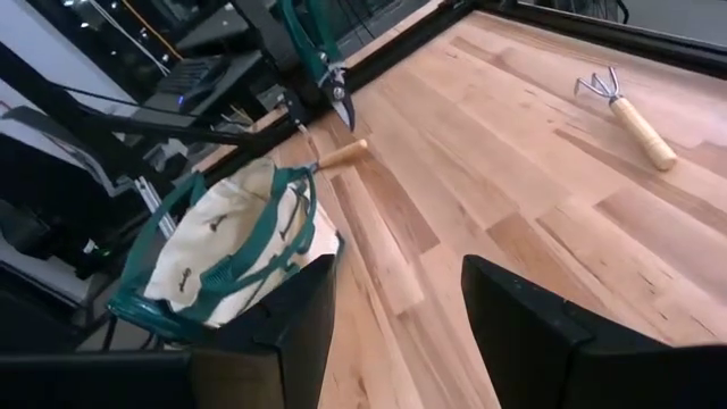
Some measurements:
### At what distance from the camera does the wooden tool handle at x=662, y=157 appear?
Maybe 12.8 inches.

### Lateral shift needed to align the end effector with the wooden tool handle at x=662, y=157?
For the wooden tool handle at x=662, y=157: 9.8 inches to the right.

